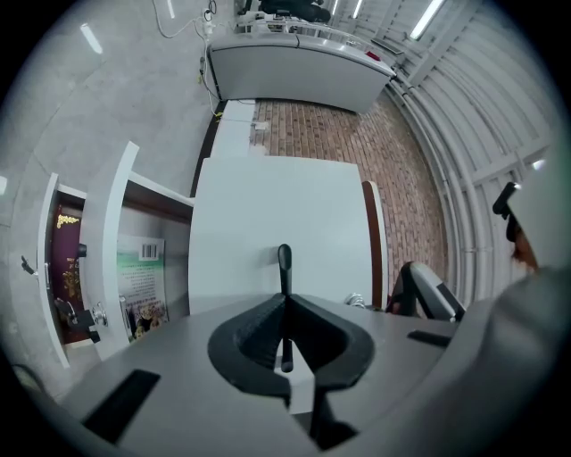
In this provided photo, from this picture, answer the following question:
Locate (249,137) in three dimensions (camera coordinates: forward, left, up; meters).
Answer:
(0.937, 0.274, 0.722)

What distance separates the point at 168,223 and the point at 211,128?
1055 mm

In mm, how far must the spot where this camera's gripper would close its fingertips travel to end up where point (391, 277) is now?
1146

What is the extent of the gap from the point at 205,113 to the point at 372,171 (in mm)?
1452

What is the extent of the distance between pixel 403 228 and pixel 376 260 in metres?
1.117

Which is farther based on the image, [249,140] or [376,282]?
[249,140]

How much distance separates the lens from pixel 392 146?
1095 millimetres

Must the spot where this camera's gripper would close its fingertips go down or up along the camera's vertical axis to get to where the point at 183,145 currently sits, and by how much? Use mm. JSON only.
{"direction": "up", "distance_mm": 542}

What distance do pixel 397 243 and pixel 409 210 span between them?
0.372 metres

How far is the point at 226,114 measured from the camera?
911 mm

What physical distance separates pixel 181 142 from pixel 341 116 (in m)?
1.432

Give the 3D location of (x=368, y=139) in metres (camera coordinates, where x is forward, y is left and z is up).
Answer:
(1.063, -0.826, 0.869)

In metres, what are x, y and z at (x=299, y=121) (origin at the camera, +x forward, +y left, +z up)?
(1.015, -0.136, 0.943)

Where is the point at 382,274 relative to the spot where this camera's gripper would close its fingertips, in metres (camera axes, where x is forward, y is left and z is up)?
(0.082, -0.158, -0.026)

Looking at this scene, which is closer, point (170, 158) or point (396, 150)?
point (170, 158)

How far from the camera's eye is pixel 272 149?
3.068ft

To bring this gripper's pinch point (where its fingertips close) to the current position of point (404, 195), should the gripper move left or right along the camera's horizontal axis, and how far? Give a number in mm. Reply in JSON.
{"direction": "right", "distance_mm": 1109}

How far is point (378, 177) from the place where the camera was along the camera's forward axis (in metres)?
0.987

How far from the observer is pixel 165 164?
0.502 metres

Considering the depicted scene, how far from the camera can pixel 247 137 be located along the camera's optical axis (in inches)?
36.66

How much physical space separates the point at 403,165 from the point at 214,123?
184.4 centimetres

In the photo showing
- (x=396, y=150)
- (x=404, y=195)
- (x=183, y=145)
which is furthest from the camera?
(x=396, y=150)

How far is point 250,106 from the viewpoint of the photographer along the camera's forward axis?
99.7 cm

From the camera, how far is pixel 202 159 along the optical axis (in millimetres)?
807

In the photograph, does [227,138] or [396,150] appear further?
[396,150]

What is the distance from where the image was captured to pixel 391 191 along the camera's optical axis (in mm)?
977

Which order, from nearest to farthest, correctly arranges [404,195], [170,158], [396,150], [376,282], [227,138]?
[376,282], [170,158], [227,138], [404,195], [396,150]
